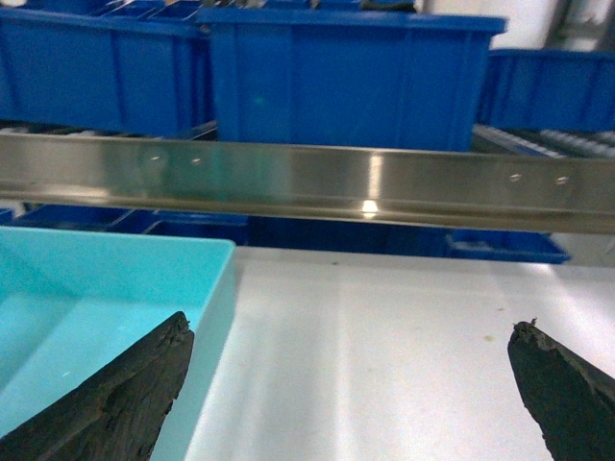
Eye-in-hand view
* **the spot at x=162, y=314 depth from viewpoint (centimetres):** 47.3
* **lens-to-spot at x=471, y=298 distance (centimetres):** 51.8
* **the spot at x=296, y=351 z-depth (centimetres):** 42.6
